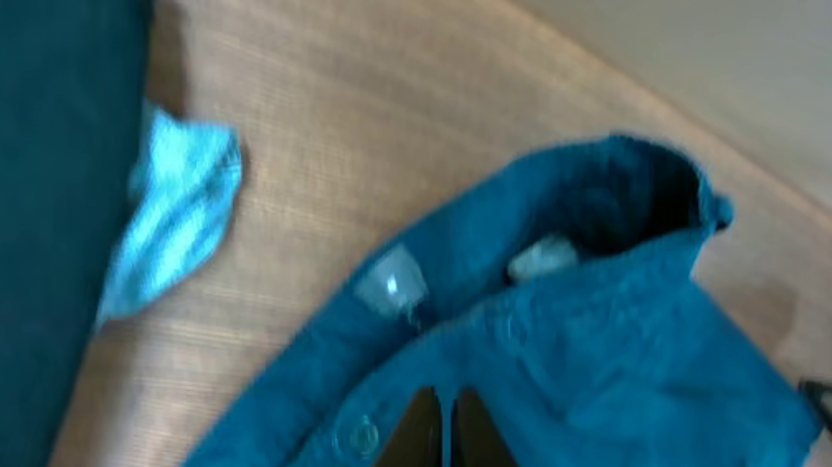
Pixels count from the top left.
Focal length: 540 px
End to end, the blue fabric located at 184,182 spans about 0.077m.
